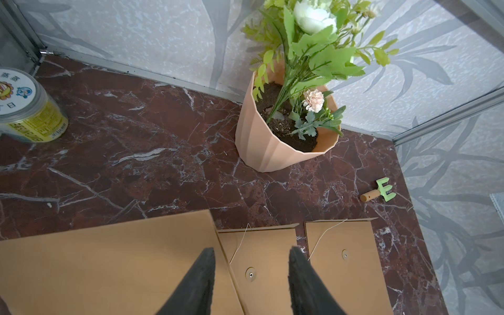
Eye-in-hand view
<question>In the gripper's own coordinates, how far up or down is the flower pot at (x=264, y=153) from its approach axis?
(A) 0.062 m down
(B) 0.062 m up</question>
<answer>A</answer>
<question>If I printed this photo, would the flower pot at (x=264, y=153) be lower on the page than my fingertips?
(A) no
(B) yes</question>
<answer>A</answer>
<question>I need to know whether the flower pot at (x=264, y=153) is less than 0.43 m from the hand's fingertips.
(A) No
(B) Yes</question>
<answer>B</answer>
